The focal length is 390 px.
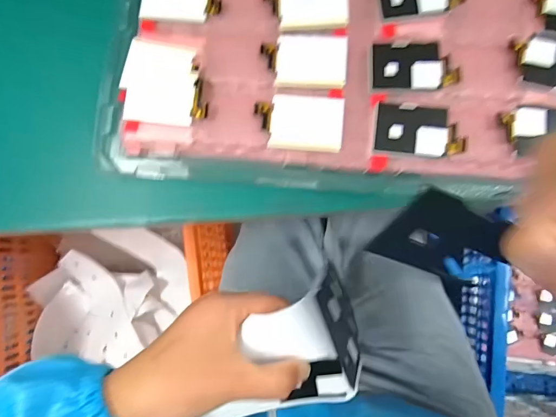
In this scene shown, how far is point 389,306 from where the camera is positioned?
45.0 centimetres

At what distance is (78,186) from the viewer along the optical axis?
1.432 metres

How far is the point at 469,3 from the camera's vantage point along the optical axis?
26.3cm

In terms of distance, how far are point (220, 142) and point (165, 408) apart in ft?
0.542

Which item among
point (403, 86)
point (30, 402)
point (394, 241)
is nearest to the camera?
point (394, 241)

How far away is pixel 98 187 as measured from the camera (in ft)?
4.535

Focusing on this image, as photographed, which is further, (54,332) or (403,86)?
(54,332)

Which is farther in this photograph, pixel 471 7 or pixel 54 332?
pixel 54 332

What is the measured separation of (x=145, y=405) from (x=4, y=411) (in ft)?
0.246

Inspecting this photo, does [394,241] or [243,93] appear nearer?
[394,241]

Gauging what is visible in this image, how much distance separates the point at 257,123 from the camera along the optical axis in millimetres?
263

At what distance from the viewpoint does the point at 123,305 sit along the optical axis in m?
0.860

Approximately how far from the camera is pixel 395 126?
0.830 feet

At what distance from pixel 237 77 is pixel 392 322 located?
32.3cm

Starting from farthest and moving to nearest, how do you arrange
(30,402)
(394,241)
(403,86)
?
1. (403,86)
2. (30,402)
3. (394,241)

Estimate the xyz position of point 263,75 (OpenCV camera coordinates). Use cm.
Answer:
(-1.0, -9.1, 26.7)

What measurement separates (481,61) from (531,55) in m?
0.031

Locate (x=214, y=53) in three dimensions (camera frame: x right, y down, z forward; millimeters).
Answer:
(-44, -107, 274)

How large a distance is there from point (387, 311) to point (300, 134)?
0.277 meters

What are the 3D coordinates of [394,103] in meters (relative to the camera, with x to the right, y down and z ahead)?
(0.077, -0.070, 0.257)

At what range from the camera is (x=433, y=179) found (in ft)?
0.839

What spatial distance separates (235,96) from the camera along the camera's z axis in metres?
0.267

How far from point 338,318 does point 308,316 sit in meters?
0.054
